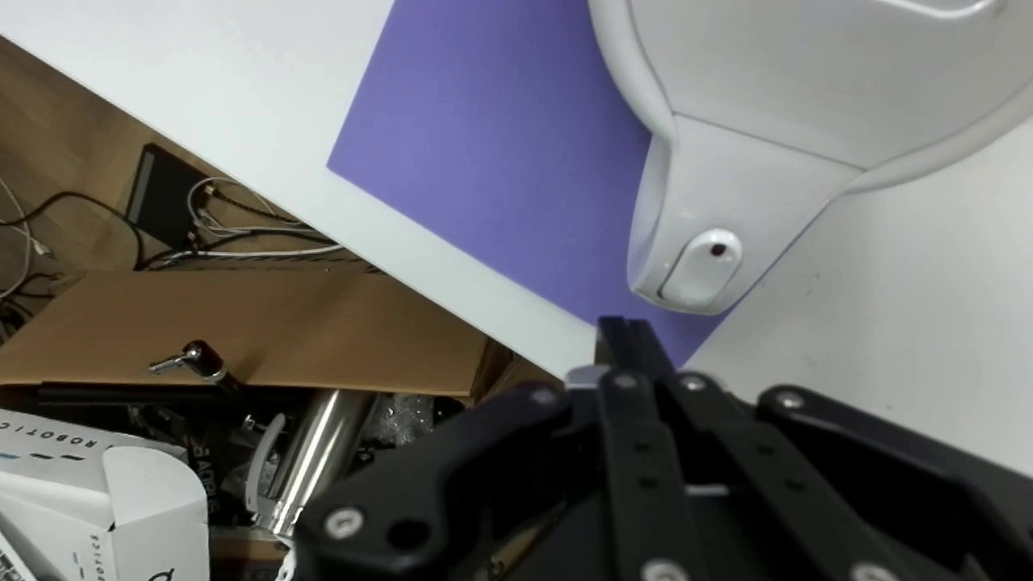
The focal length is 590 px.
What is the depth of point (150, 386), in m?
0.778
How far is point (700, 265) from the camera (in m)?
0.171
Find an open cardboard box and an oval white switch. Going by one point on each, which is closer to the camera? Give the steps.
Open cardboard box: at (274, 323), depth ≈ 86.7 cm
Oval white switch: at (701, 271), depth ≈ 17.3 cm
Compare the depths: 17.3 < 86.7
Closer to the camera: oval white switch
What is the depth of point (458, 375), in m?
0.742
